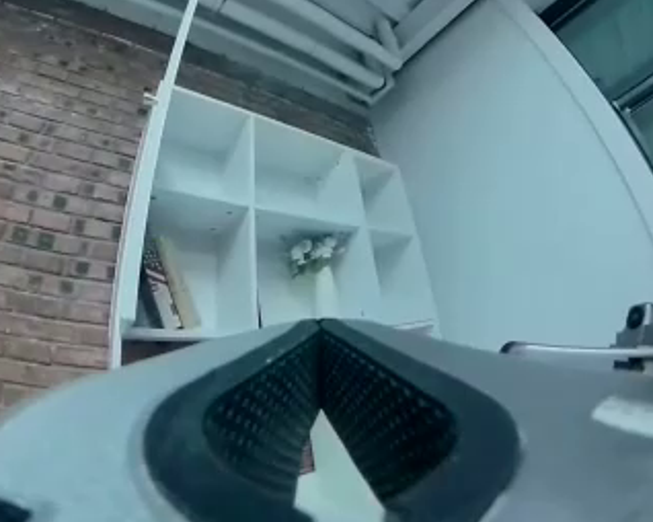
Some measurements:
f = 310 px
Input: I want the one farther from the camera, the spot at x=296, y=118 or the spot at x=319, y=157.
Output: spot at x=296, y=118
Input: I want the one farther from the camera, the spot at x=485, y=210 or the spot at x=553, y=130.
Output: spot at x=485, y=210
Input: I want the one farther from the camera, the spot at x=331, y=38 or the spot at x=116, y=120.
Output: spot at x=331, y=38
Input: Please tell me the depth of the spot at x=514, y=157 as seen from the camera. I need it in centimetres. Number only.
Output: 117.3
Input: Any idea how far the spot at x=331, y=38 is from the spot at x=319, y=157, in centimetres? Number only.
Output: 72.4
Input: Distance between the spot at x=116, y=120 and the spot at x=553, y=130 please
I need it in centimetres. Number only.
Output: 168.6
